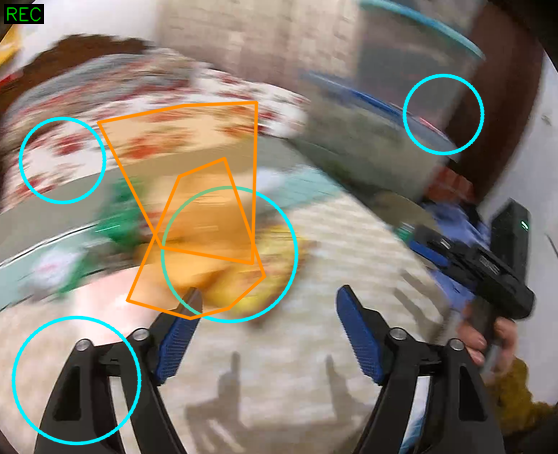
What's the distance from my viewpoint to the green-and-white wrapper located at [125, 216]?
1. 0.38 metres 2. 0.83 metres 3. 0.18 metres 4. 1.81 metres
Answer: 3
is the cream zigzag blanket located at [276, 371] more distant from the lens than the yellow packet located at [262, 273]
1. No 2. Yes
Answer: 1
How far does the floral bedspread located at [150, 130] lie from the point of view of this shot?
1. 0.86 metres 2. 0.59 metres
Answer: 2
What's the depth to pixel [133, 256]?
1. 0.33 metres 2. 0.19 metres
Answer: 2
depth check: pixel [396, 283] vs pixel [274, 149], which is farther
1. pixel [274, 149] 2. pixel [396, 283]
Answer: 1
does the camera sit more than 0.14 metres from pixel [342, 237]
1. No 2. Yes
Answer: 2
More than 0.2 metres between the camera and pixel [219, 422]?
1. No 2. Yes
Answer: 1
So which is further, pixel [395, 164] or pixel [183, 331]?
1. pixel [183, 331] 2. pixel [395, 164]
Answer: 2
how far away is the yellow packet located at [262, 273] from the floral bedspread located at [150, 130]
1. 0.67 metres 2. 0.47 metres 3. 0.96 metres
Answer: 1
